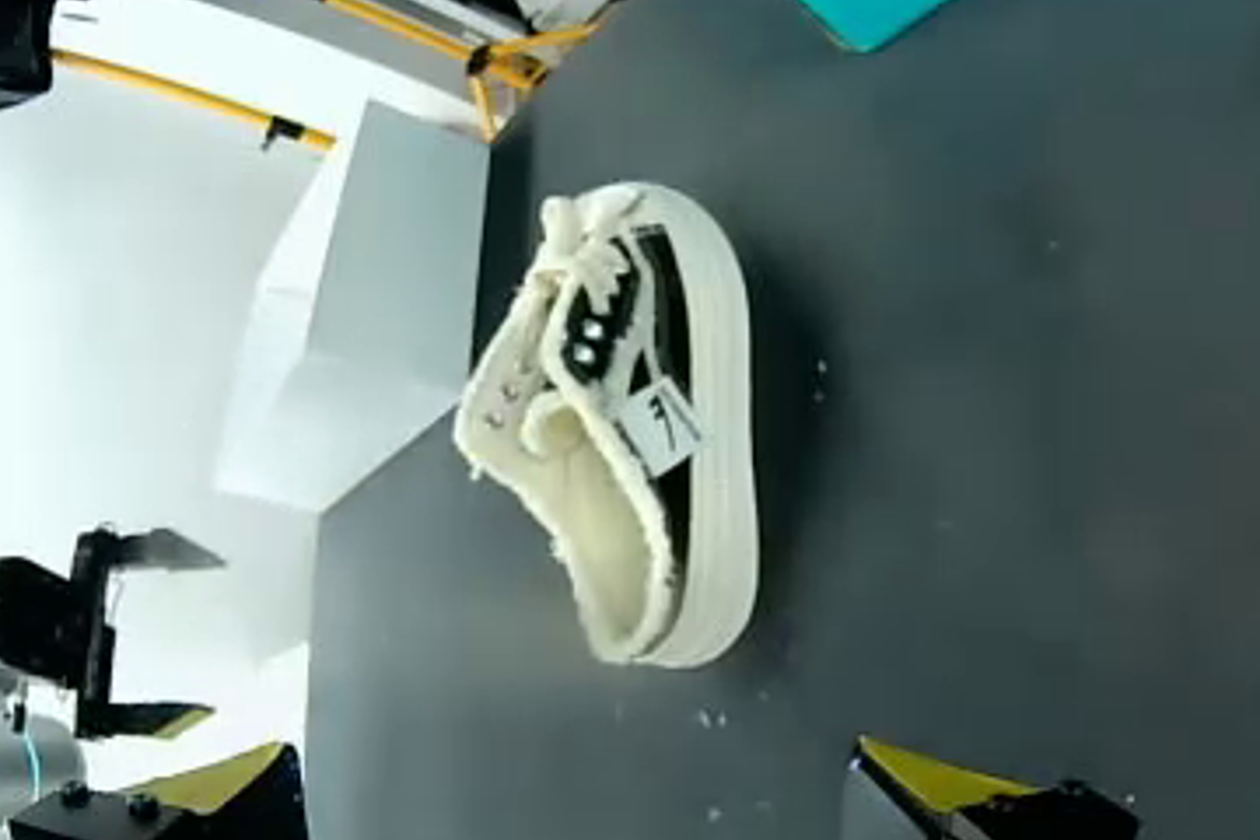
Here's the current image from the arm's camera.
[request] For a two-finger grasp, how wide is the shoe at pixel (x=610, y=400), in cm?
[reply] The shoe at pixel (x=610, y=400): about 13.6 cm.
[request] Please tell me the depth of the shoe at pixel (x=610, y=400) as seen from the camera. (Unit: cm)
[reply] Close to 29.9 cm.
